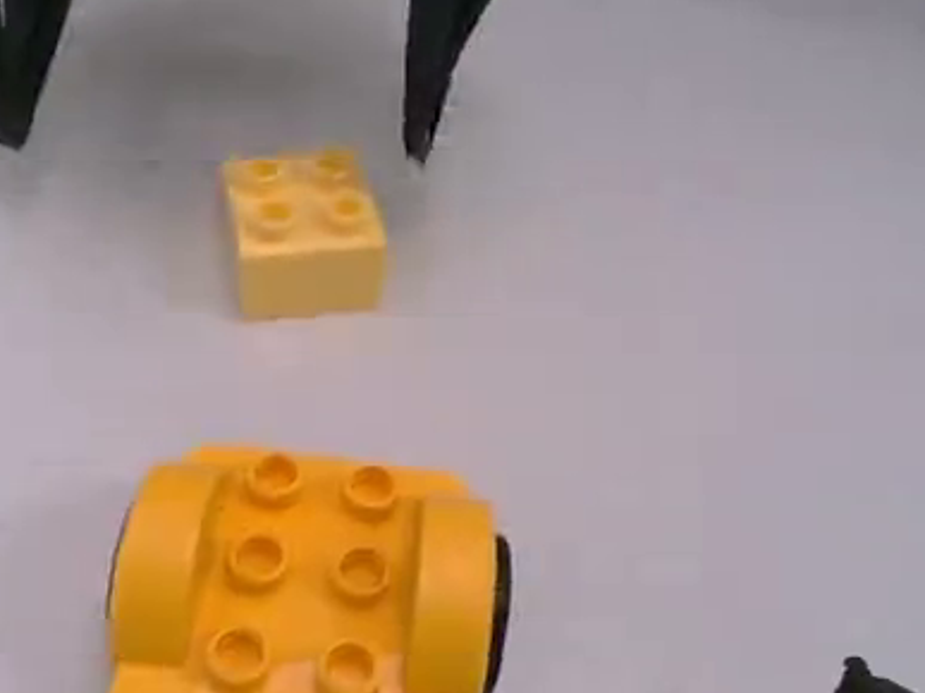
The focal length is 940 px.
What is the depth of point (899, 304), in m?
0.232
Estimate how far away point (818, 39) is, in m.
0.321
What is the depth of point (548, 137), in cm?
26.7
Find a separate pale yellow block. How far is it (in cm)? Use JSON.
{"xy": [309, 232], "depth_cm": 20.0}
